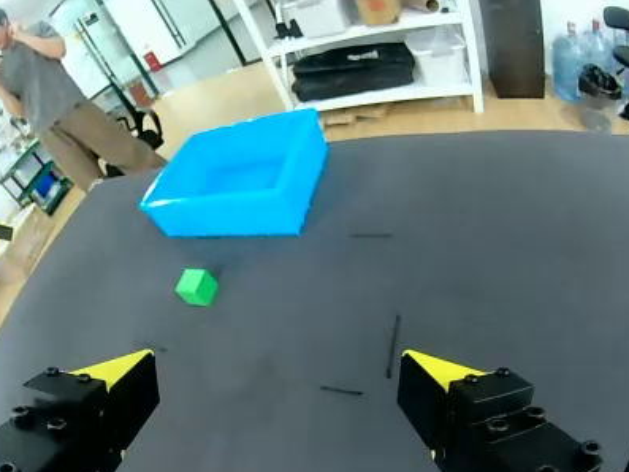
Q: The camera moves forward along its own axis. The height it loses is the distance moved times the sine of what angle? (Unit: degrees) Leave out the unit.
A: 45
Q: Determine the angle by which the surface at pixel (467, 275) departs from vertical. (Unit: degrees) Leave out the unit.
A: 90
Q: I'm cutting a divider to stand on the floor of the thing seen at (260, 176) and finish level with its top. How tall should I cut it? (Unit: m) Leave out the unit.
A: 0.070
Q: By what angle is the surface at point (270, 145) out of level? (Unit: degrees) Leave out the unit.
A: 84
